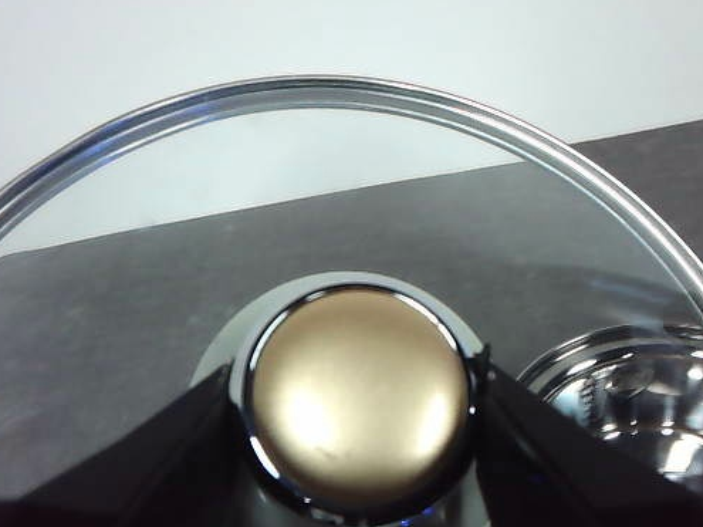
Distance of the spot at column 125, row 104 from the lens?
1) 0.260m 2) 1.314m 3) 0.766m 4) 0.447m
3

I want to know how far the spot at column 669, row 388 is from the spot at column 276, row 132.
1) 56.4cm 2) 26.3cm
1

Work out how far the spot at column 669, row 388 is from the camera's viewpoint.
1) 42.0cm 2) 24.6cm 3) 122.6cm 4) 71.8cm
1

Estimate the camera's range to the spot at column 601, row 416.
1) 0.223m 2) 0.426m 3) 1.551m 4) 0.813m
2

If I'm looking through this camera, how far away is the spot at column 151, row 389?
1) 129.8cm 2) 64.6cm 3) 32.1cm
2

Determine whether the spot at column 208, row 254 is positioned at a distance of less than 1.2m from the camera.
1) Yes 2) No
1

